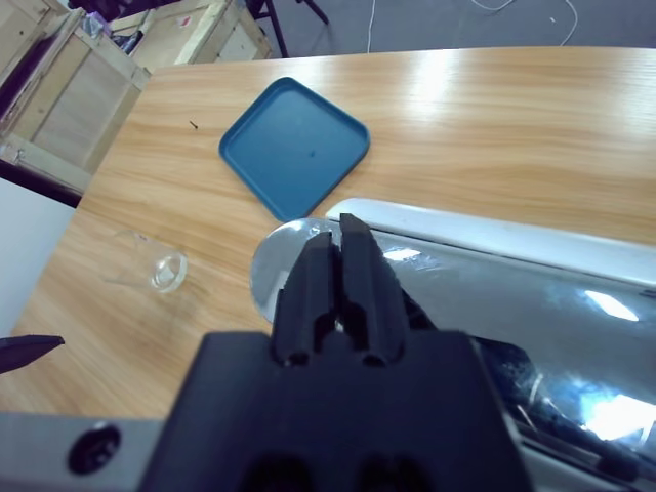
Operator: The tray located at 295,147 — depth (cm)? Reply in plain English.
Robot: It's about 44.5 centimeters away.
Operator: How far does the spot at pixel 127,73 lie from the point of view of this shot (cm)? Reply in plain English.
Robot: About 94.8 centimeters.
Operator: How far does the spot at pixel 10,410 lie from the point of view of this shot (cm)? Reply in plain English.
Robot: It's about 51.9 centimeters away.
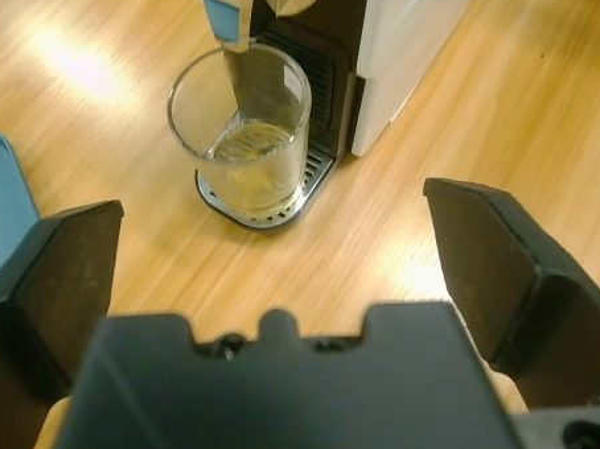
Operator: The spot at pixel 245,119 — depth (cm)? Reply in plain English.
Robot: It's about 26.8 centimeters away.
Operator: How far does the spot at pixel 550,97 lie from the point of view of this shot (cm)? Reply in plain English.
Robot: About 32.0 centimeters.
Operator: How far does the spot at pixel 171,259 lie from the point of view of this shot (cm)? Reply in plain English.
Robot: It's about 27.8 centimeters away.
